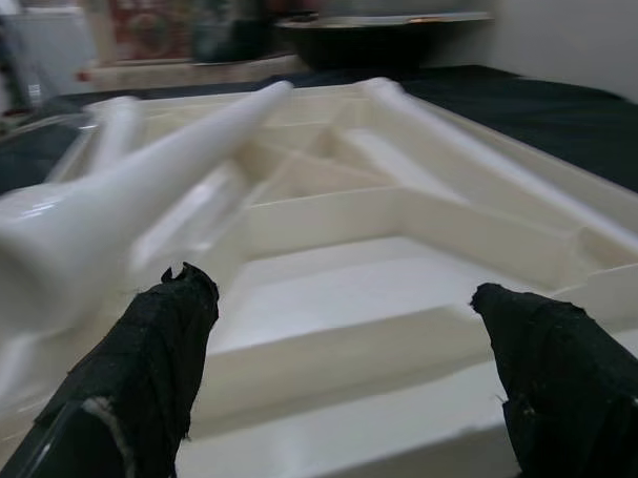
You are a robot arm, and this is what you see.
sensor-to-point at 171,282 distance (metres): 0.096
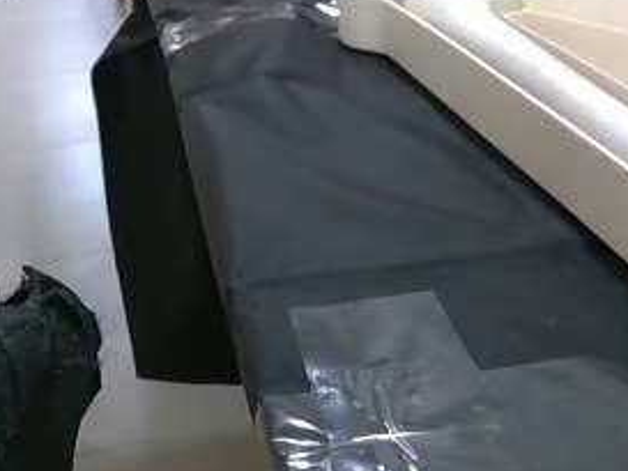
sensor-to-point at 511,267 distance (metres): 0.346
